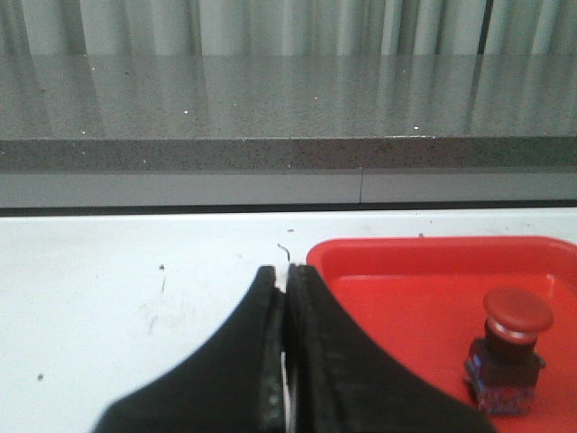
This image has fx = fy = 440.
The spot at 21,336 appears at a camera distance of 353 mm.
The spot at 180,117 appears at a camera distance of 575 mm.
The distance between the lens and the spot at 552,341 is 344 mm.
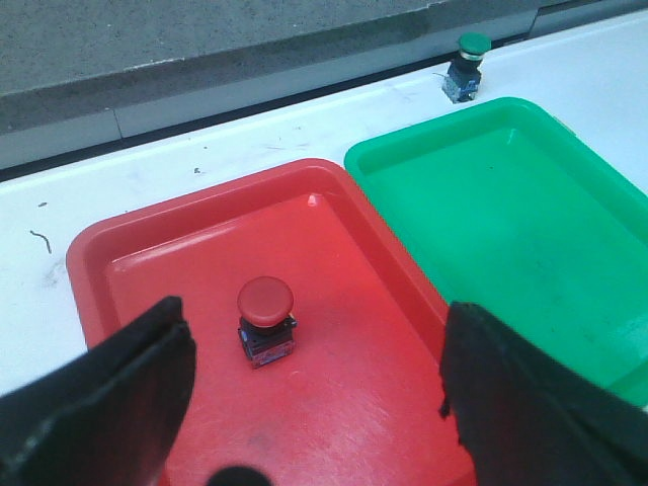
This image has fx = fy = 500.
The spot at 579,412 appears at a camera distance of 70 mm.
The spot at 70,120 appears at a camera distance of 483 mm.
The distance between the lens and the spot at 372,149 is 518 mm.
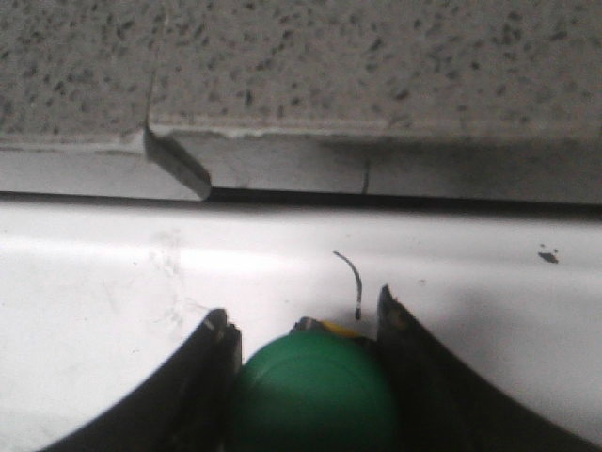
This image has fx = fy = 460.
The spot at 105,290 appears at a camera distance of 199 mm.
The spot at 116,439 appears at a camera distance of 64 mm.
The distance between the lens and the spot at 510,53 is 96 mm.
